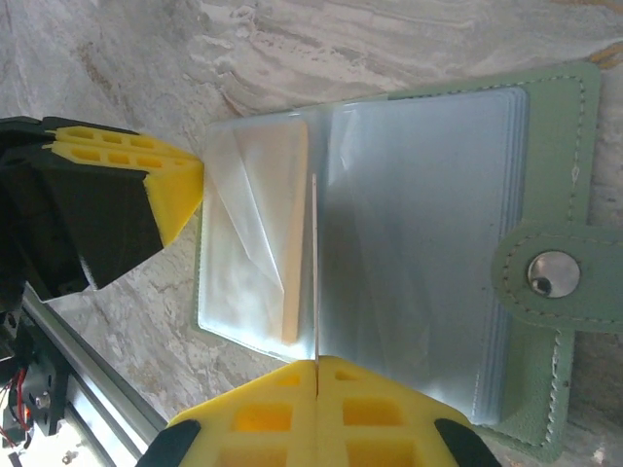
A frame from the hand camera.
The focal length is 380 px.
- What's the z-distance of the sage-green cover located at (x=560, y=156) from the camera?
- 10.2 cm
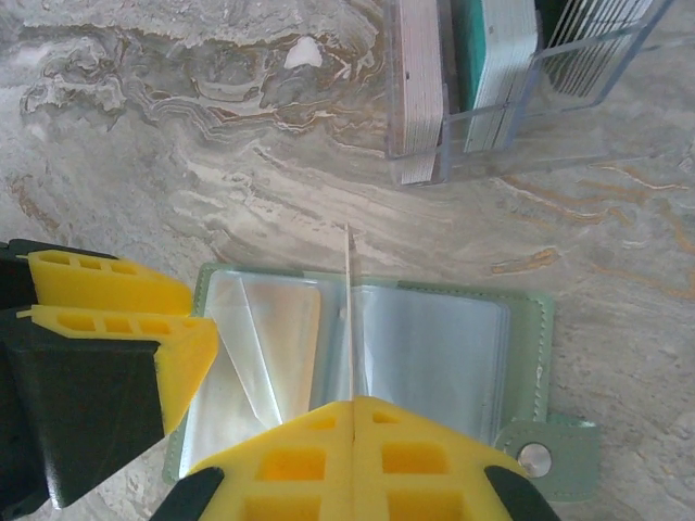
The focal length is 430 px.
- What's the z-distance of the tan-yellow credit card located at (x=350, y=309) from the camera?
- 17.7 cm
